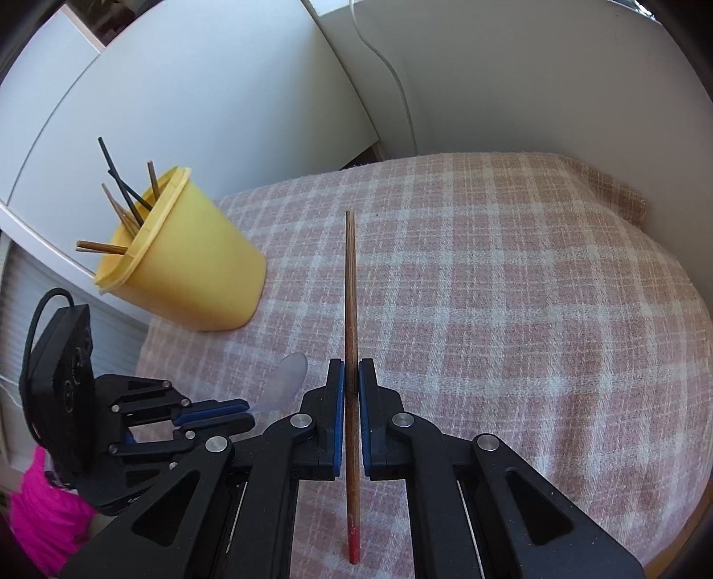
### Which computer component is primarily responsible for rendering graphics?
The graphics processing unit (GPU).

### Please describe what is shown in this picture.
A black gripper holds a slender brown stick with a red end above a checked cloth, while a second black gripper and a yellow container of sticks appear on the left.

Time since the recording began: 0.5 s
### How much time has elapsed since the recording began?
The elapsed time is 0.5 s.

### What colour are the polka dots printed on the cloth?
The cloth has a checked pattern rather than polka dots.

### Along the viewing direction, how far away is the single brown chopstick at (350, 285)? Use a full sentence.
The range from the camera to the single brown chopstick at (350, 285) is 6 inches.

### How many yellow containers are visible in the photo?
There is one yellow container.

